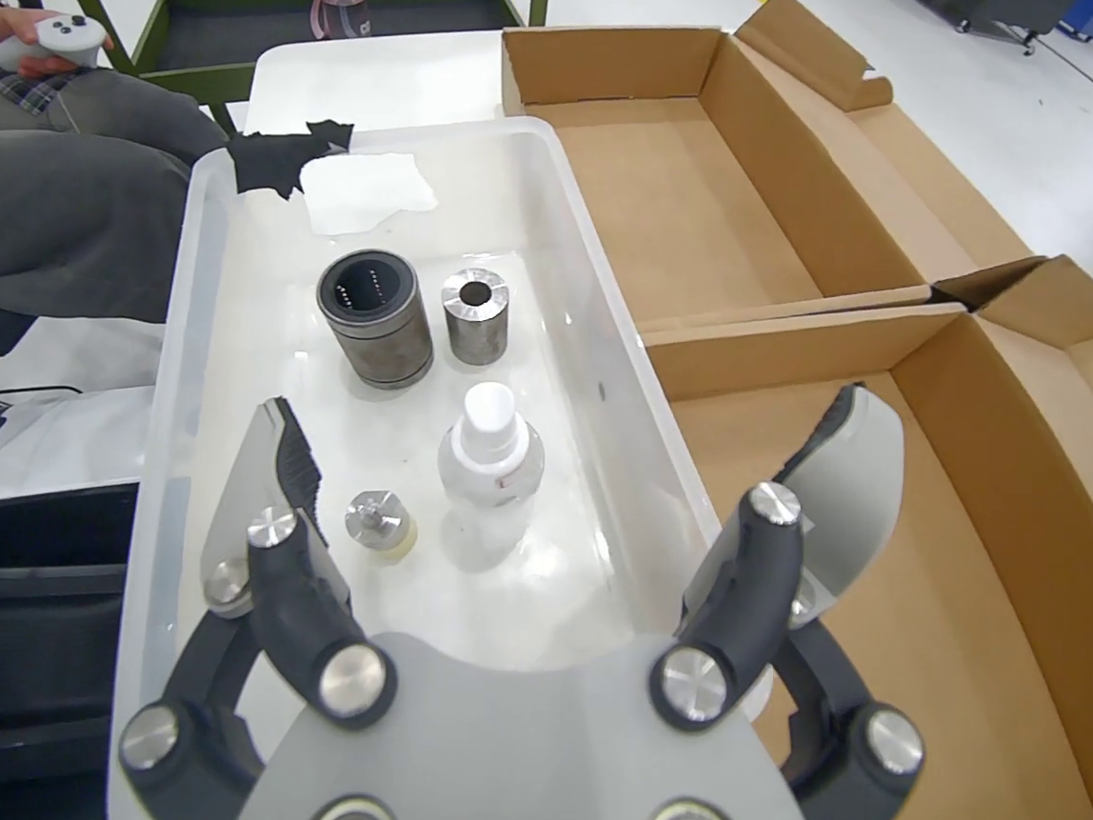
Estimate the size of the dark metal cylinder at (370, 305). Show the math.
Real size ≈ 8.2 cm
Endpoints: (359, 251), (389, 389)
Size in pixels = √((389 − 359)² + (389 − 251)²) = 141 px
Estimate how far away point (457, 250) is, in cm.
33.5
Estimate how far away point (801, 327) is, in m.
0.244
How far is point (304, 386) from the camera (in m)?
0.282
